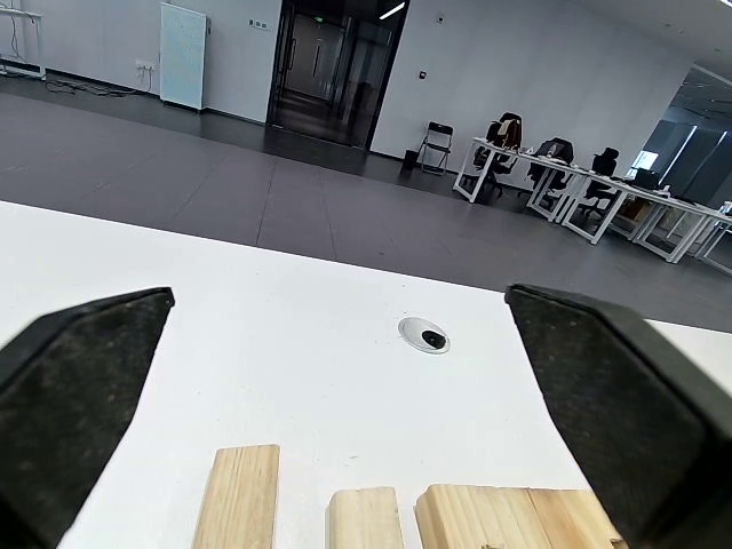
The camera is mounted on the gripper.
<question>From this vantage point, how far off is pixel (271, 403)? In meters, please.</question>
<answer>0.267 m</answer>
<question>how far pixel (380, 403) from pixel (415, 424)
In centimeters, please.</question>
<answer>3.4 cm</answer>
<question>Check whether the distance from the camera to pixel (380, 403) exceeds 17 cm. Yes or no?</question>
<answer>yes</answer>
